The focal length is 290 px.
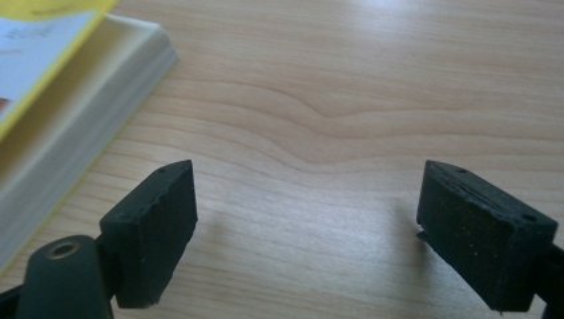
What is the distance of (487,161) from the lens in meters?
0.12

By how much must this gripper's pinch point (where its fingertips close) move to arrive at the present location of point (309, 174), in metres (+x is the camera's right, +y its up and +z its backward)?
(0.002, 0.000, -0.006)

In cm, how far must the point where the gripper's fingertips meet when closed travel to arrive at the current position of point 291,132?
2.5

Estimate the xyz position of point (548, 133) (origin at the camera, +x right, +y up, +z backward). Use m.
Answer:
(0.112, 0.011, -0.120)

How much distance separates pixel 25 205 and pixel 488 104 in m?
0.20

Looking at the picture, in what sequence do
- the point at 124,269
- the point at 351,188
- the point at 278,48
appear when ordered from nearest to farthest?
the point at 124,269 < the point at 351,188 < the point at 278,48

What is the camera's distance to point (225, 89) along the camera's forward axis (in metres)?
0.14

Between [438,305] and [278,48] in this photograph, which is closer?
[438,305]

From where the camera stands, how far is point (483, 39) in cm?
14.9

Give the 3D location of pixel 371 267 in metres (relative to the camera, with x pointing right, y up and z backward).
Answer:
(0.031, -0.038, -0.100)

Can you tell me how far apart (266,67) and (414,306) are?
122mm

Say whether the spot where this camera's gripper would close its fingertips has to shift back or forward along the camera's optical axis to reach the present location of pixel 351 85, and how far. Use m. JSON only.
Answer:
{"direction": "forward", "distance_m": 0.027}

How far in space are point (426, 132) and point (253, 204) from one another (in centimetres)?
8.0

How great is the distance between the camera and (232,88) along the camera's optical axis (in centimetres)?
14.4

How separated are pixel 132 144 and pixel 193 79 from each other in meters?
0.04

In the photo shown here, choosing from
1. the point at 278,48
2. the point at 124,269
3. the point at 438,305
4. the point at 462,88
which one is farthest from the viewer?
the point at 278,48

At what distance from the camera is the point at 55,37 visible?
0.386 feet

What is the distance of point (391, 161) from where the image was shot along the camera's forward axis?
11.9cm

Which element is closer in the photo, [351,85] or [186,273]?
[186,273]

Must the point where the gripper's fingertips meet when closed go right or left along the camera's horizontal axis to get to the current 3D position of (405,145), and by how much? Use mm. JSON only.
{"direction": "right", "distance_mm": 43}

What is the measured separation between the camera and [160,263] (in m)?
0.07

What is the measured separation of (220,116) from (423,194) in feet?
0.30

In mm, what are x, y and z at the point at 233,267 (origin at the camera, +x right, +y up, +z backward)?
(-17, -39, -102)

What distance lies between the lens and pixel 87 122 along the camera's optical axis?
12.1cm

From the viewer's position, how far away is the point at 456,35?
15.2 cm

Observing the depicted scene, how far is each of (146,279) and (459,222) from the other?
0.247ft
